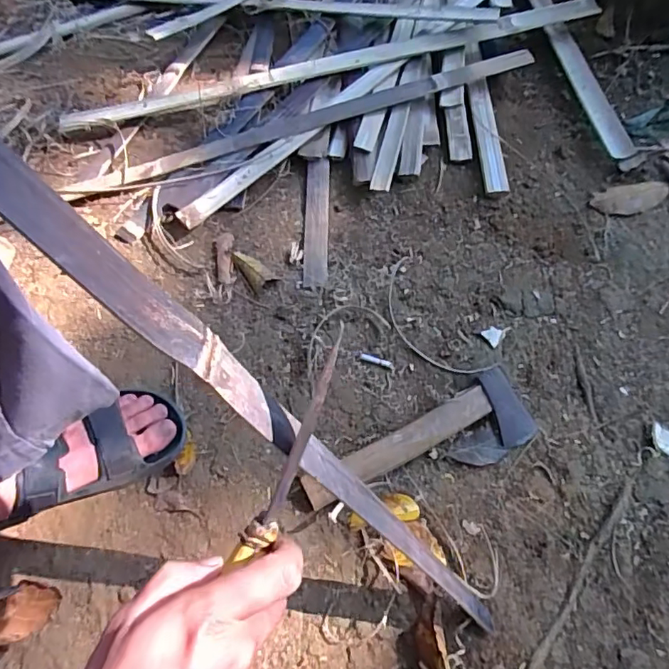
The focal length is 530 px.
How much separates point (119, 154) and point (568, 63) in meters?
0.753

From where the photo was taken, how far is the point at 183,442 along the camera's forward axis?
59.7 cm

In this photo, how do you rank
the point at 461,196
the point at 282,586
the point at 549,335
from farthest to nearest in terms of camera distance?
the point at 461,196 > the point at 549,335 > the point at 282,586

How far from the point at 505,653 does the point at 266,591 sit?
0.395 m

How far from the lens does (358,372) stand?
0.667m

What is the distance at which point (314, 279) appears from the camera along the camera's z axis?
713 millimetres

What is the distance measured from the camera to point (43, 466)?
52.9 cm

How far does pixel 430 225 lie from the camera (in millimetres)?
763

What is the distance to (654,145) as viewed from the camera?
2.716 ft

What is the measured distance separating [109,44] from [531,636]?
1.099 metres

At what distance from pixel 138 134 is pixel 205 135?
11.4cm

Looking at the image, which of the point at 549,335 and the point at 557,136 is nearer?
the point at 549,335

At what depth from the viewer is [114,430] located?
566 millimetres

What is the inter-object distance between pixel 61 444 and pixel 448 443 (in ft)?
1.379

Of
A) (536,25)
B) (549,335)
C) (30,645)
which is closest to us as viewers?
(30,645)

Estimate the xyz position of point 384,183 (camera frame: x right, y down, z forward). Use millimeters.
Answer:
(72, -220, 751)

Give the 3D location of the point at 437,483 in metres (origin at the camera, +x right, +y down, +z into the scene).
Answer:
(0.117, 0.166, 0.612)

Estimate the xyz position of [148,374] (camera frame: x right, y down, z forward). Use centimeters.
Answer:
(-23.0, 4.7, 65.6)

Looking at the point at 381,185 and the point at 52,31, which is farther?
the point at 52,31

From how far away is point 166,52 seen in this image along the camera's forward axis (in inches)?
36.35

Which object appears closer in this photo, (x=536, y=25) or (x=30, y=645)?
(x=30, y=645)

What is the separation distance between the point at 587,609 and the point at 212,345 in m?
0.505

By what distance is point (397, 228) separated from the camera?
0.762 meters
